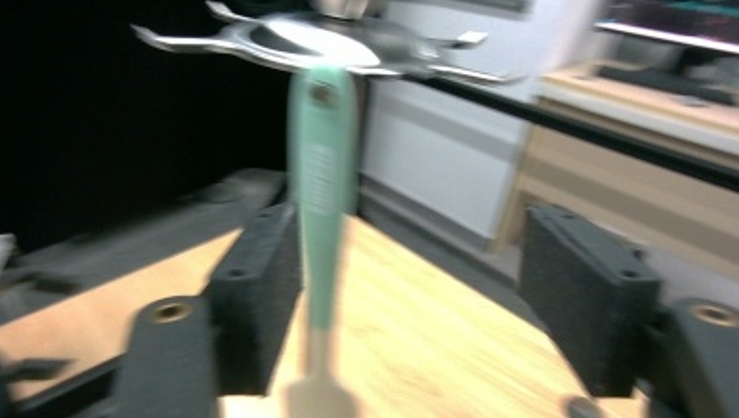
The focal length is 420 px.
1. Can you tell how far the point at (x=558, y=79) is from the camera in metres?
1.34
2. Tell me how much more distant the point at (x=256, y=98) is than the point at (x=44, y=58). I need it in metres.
0.63
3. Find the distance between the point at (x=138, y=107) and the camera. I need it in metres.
1.45
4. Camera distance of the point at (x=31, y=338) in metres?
0.48
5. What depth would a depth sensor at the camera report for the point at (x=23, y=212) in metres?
1.34
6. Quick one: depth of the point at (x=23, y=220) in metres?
1.34
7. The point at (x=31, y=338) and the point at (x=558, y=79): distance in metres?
1.45
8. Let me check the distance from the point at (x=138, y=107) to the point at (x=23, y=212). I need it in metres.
0.49
